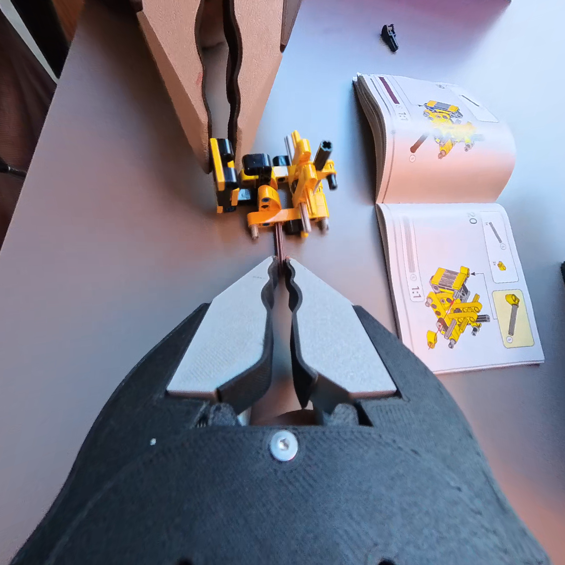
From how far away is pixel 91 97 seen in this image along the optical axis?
0.164 metres

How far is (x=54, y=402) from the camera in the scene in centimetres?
12.2

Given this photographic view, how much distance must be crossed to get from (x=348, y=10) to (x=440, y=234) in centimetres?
22.7

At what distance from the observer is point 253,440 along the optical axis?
0.165 feet

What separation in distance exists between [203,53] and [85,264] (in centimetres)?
18.3

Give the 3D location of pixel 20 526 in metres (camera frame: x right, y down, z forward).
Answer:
(-0.120, 0.112, 0.109)

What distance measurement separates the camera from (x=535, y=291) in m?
0.175

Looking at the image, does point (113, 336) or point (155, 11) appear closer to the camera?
point (155, 11)

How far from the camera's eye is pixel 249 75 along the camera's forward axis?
0.119m

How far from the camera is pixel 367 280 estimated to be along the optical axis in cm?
16.1

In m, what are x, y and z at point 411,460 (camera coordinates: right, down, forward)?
(0.026, 0.036, 0.048)

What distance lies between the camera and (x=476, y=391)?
152 millimetres

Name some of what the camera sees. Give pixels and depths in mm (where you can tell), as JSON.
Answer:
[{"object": "lego model", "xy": [274, 186]}, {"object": "grey tabletop", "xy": [122, 274], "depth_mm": 141}, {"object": "dark rod", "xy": [279, 241], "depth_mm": 155}]

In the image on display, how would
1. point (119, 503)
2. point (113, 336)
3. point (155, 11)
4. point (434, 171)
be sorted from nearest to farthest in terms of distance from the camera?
point (119, 503)
point (155, 11)
point (113, 336)
point (434, 171)

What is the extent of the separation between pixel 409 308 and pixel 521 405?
94 mm

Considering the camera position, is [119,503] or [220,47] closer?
[119,503]

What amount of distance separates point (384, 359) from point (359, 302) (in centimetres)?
8.5

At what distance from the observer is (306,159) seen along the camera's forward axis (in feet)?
0.440
